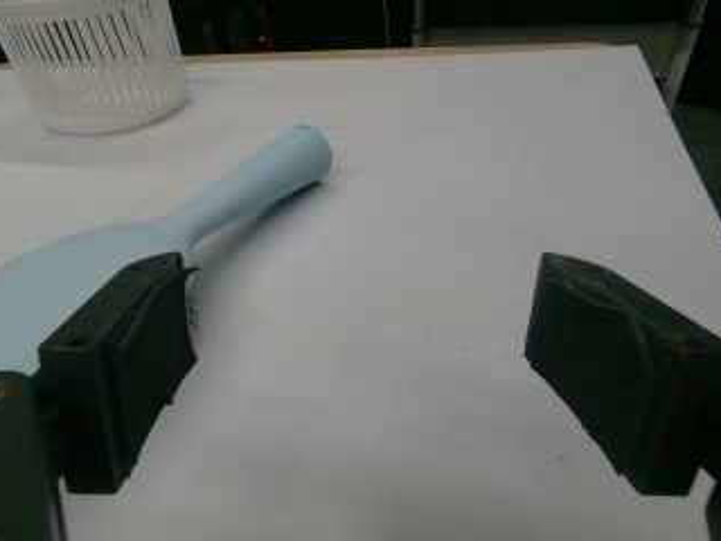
Need depth of point column 32, row 384 from the camera.
6.4cm
Point column 242, row 305 to point column 291, row 445, how far?
6.9cm
Judging by depth only, is point column 291, row 445 nearer to the viewer than point column 613, row 127? Reply YES or NO.
YES
Quick check: how far is point column 613, row 127 from point column 32, row 384?
31.2cm
From the camera, how far is point column 242, row 305?
19.7cm
Point column 541, row 39 and point column 210, row 165: which of them is farther from the lens?
Point column 541, row 39
